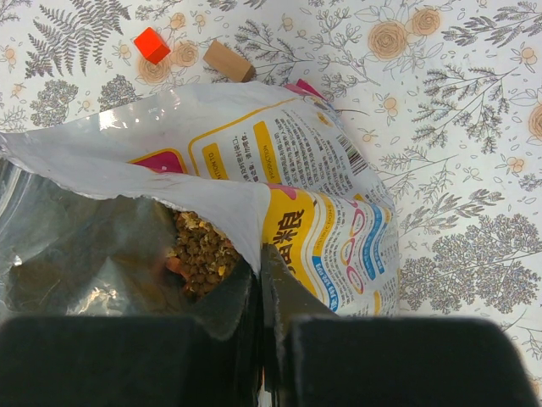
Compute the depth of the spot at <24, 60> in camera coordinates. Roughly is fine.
0.45 metres.
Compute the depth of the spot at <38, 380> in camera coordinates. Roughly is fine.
0.03 metres.
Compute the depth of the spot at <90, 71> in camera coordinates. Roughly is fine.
0.44 metres.
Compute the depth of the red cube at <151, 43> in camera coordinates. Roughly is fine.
0.40 metres.
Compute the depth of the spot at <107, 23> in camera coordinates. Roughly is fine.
0.43 metres.
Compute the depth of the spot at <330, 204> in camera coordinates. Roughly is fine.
0.19 metres.
